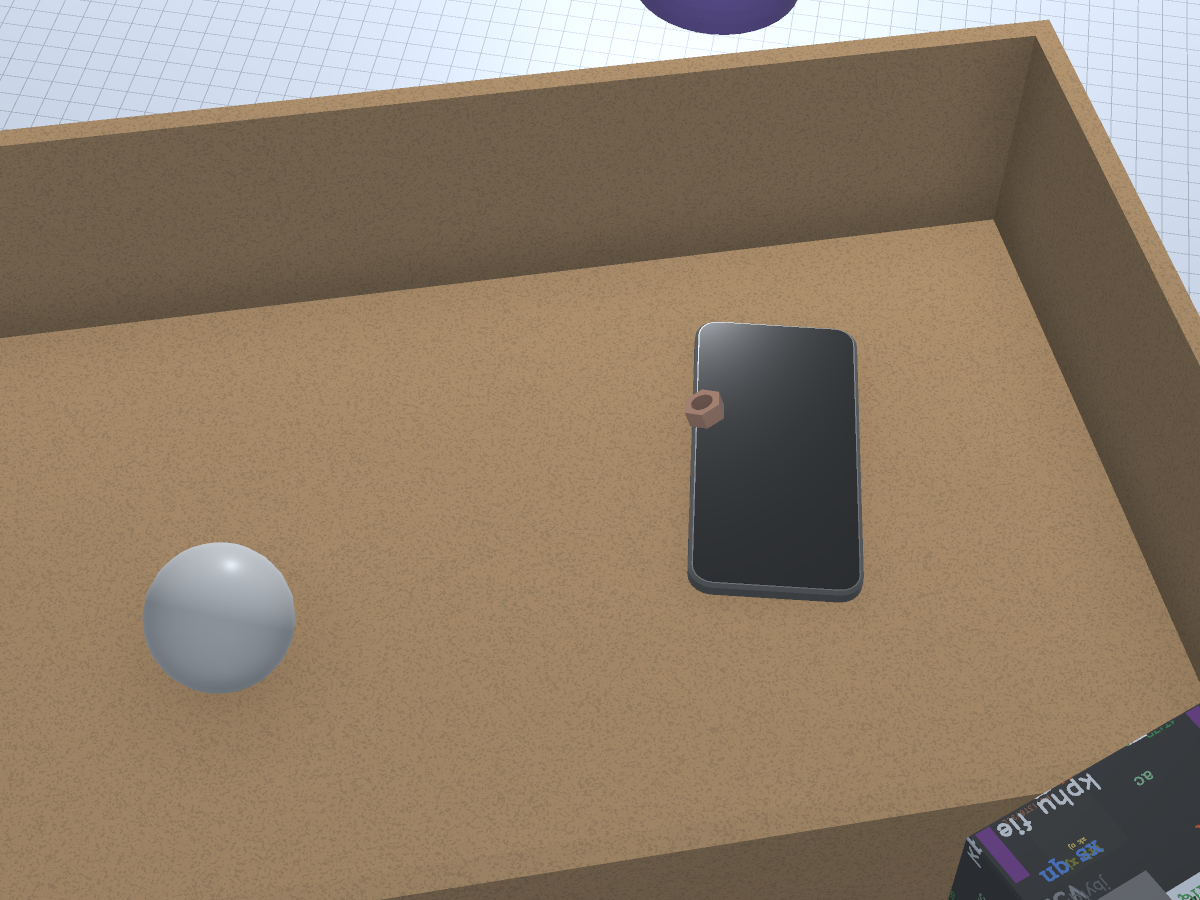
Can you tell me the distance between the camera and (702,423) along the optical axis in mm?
1053

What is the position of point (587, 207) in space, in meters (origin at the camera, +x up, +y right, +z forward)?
(0.114, -0.006, 1.103)

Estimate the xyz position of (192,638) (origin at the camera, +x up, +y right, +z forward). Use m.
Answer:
(-0.074, -0.161, 0.924)

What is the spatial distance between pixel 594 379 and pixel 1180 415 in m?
0.270

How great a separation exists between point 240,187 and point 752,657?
1.019 ft

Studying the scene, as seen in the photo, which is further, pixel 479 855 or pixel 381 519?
pixel 381 519

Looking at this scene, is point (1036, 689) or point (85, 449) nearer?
point (1036, 689)

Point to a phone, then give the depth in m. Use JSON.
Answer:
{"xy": [777, 465], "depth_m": 1.047}

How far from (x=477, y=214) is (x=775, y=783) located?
0.311 metres

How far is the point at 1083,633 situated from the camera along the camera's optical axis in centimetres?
100.3

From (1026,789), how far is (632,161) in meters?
0.395

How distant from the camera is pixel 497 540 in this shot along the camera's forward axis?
1024mm

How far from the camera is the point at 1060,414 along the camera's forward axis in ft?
3.557

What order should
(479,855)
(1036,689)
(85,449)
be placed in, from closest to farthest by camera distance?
(479,855) < (1036,689) < (85,449)

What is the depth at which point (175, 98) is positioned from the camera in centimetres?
120.7

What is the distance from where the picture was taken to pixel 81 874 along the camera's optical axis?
910 millimetres

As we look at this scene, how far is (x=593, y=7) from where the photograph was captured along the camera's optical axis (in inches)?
49.88

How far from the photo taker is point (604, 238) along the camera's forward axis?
1121 mm
